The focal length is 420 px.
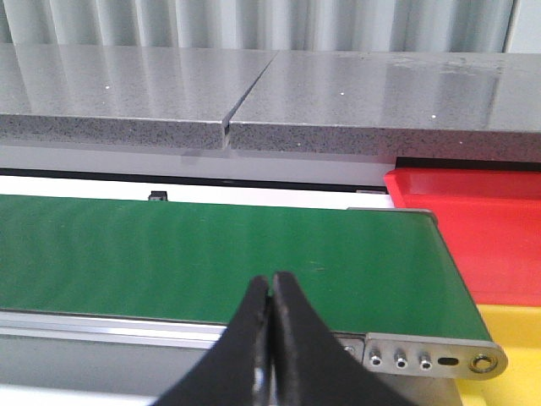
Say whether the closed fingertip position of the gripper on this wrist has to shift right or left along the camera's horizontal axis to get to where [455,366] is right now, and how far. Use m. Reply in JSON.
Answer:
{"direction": "right", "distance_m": 0.107}

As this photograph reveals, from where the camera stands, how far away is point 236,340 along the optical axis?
81 millimetres

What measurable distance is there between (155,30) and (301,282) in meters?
1.006

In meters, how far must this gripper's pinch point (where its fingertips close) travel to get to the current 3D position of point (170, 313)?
0.169

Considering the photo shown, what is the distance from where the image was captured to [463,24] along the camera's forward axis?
1030 millimetres

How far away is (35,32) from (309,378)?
136.3 centimetres

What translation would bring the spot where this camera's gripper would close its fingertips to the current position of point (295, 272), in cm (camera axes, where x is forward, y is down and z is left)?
(18.4, 2.6, -1.7)

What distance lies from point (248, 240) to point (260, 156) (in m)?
0.240

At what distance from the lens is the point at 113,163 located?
592mm

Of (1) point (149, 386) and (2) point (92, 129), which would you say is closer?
(1) point (149, 386)

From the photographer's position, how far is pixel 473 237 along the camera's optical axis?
468 mm

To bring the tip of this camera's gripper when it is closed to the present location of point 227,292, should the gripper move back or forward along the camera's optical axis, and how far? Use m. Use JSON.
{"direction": "forward", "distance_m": 0.166}

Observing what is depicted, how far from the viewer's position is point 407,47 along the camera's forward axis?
41.97 inches

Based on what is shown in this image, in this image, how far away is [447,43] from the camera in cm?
102.6

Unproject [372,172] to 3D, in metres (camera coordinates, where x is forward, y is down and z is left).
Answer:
(0.553, -0.028, -0.139)

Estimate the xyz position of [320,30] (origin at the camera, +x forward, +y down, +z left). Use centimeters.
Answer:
(103.5, -40.3, -13.1)

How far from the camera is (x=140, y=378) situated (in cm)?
28.7

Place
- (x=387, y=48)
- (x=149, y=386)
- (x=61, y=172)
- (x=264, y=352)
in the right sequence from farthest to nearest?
(x=387, y=48) → (x=61, y=172) → (x=149, y=386) → (x=264, y=352)

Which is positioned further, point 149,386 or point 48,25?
point 48,25

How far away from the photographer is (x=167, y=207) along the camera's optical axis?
38.5 centimetres

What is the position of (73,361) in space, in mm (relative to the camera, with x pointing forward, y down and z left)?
(284, 114, 131)

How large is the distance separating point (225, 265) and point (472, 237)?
0.999 ft

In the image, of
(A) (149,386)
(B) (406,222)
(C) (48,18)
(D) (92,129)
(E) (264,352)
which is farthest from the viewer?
(C) (48,18)

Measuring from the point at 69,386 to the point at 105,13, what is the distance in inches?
40.98

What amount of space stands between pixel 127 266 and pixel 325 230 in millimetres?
159

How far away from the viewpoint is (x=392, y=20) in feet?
3.267
